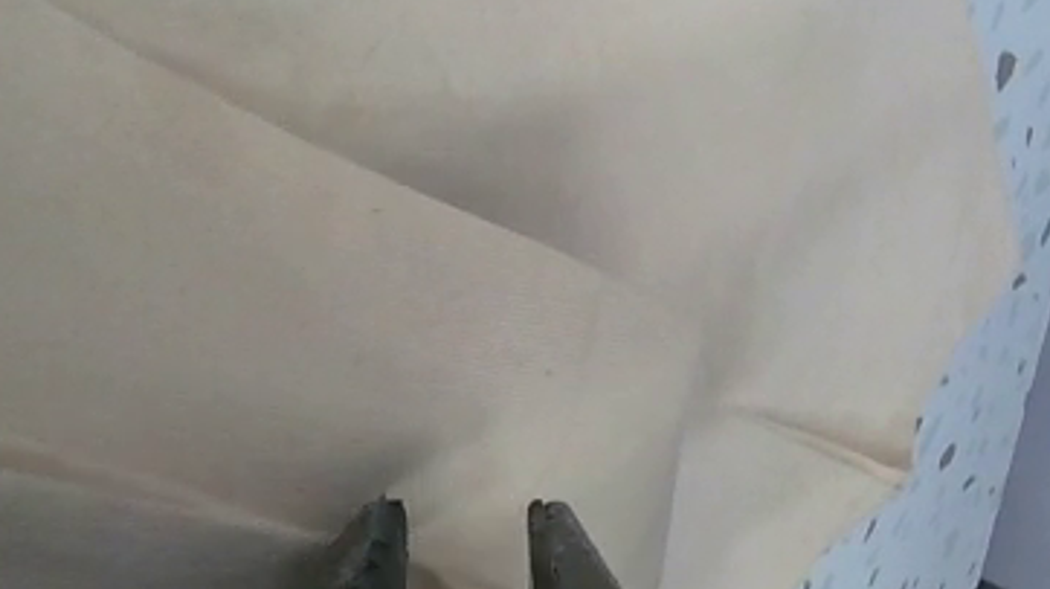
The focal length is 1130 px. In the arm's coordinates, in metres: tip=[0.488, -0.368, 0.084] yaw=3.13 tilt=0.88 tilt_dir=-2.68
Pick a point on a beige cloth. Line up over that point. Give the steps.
Beige cloth: pixel (207, 82)
Spot straight below the gripper: (273, 393)
Gap right in the image ≈ 0.005 m (as if seen from straight overhead; perspective puts the point's pixel left of the landing spot)
Gap up in the image ≈ 0.045 m
Image right, in the arm's axes = (cos(yaw), sin(yaw)) = (cos(3.13), sin(3.13)) = (-1.000, 0.012)
Image up, in the arm's axes = (-sin(yaw), cos(yaw)) = (-0.012, -1.000)
Move = gap right × image right + gap up × image up = 0.005 × (-1.000, 0.012) + 0.045 × (-0.012, -1.000) = (-0.006, -0.045) m
Target = tip + move = (0.488, -0.368) + (-0.006, -0.045) = (0.482, -0.413) m
Length of the move = √((-0.006)² + (-0.045)²) = 0.045 m
Lined up to begin with (within 0.02 m)? 0.045 ≥ 0.02, so no
